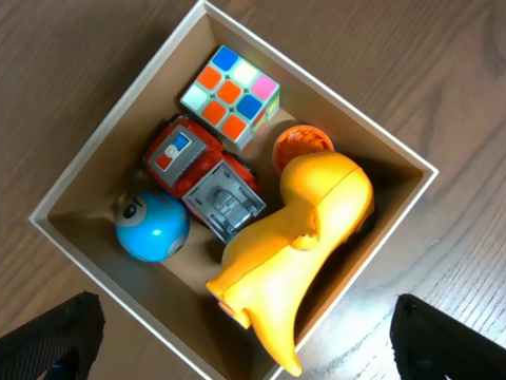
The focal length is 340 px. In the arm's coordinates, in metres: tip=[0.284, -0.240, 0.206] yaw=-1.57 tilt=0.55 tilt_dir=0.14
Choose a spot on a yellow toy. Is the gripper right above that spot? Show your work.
Yellow toy: at (277, 251)
Where the gripper would land: (256, 263)
Offset right in the picture ≈ 0.013 m
Offset up in the picture ≈ 0.007 m
Picture right, in the arm's axes = (cos(yaw), sin(yaw)) = (cos(-1.57), sin(-1.57)) = (0.001, -1.000)
Picture up, in the arm's axes = (-sin(yaw), cos(yaw)) = (1.000, 0.001)
Move = offset right × picture right + offset up × picture up = 0.013 × (0.001, -1.000) + 0.007 × (1.000, 0.001) = (0.007, -0.013) m
New position = tip + move = (0.284, -0.240) + (0.007, -0.013) = (0.291, -0.253) m
Length of the move = √(0.007² + (-0.013)²) = 0.015 m
Lined up (within 0.02 m)? 0.015 < 0.02, so yes
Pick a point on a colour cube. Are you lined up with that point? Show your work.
Colour cube: at (231, 96)
Where the gripper would land: (256, 263)
Offset right in the picture ≈ -0.022 m
Offset up in the picture ≈ 0.119 m
Picture right, in the arm's axes = (cos(yaw), sin(yaw)) = (cos(-1.57), sin(-1.57)) = (0.001, -1.000)
Picture up, in the arm's axes = (-sin(yaw), cos(yaw)) = (1.000, 0.001)
Move = offset right × picture right + offset up × picture up = -0.022 × (0.001, -1.000) + 0.119 × (1.000, 0.001) = (0.119, 0.022) m
New position = tip + move = (0.284, -0.240) + (0.119, 0.022) = (0.403, -0.218) m
Length of the move = √(0.119² + 0.022²) = 0.121 m
Lined up (within 0.02 m)? 0.121 ≥ 0.02, so no
